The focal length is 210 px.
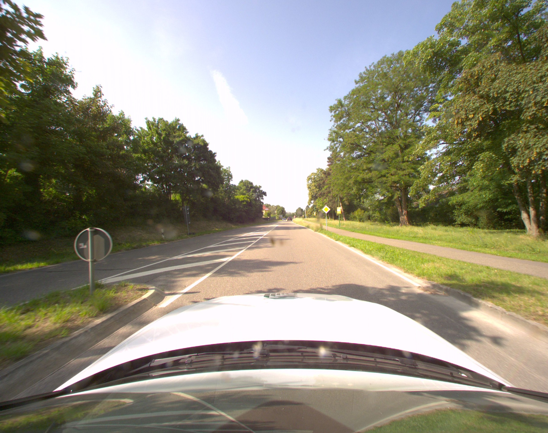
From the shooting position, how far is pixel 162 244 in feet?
47.5

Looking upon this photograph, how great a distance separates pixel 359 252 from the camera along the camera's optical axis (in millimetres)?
8902

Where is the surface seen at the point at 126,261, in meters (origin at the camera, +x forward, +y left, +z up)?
(8.14, 6.00, -1.79)

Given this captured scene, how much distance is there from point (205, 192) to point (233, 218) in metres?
13.2

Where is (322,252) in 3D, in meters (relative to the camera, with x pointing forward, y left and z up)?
(8.82, -1.91, -1.59)

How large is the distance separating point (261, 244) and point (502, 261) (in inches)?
390

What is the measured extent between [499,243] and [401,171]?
37.8 feet

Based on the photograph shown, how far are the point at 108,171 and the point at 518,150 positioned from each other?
20031 millimetres

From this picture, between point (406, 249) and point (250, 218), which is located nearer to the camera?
point (406, 249)

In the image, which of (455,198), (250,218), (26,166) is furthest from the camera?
(250,218)

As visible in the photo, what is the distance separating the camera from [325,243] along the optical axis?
11.9 metres

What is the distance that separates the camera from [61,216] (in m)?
13.0

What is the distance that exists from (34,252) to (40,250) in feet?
1.07

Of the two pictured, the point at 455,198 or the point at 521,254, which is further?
the point at 455,198

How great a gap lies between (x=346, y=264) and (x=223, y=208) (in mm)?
34805

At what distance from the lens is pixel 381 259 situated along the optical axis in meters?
7.28

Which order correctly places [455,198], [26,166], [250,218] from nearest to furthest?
1. [26,166]
2. [455,198]
3. [250,218]

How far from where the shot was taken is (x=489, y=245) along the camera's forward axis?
9.26 m

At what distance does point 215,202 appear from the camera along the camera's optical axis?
39.2 metres

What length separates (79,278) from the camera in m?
5.70

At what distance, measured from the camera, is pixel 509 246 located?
871cm

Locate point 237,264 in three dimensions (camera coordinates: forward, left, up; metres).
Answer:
(6.88, 1.35, -1.62)
